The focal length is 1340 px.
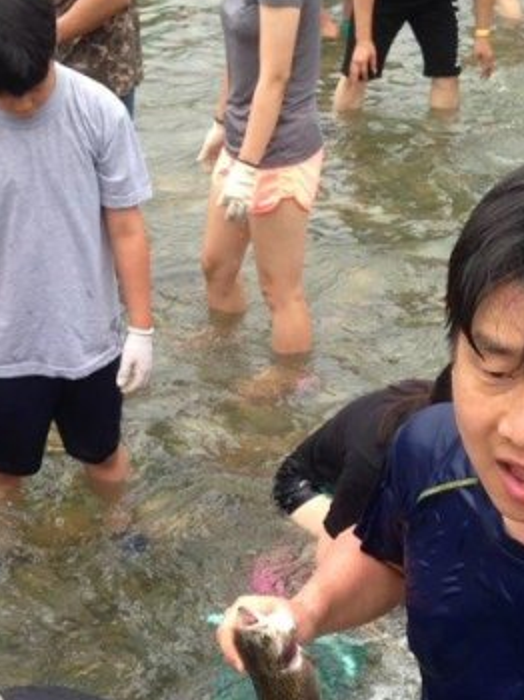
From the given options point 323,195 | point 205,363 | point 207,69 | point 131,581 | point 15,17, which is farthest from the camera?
point 207,69

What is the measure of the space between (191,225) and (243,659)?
216 inches

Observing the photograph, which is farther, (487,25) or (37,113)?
(487,25)

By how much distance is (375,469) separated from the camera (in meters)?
3.23

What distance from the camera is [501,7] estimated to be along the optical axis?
440 inches

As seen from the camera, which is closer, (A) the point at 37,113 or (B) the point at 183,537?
(A) the point at 37,113

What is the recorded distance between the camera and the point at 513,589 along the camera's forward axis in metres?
1.87

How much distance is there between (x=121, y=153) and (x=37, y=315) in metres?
0.55

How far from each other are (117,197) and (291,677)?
7.01 feet

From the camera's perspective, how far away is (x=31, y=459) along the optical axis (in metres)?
4.39

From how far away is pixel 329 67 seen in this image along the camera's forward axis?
33.7 feet

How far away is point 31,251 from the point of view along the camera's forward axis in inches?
159

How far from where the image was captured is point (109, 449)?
4.50 meters

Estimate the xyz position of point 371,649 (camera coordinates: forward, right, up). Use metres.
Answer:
(4.23, 0.35, -0.95)

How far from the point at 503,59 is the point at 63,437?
21.9 feet

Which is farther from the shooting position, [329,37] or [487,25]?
[329,37]

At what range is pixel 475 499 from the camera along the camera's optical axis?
75.9 inches

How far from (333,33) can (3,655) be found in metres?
7.48

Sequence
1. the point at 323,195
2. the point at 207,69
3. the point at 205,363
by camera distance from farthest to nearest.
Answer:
the point at 207,69
the point at 323,195
the point at 205,363

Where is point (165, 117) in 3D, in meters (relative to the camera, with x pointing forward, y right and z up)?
(9.38, -0.67, 1.58)

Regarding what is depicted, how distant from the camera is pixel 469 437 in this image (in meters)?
1.73

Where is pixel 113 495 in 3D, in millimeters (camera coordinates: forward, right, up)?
(4709, -526, -511)

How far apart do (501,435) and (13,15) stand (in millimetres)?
2434
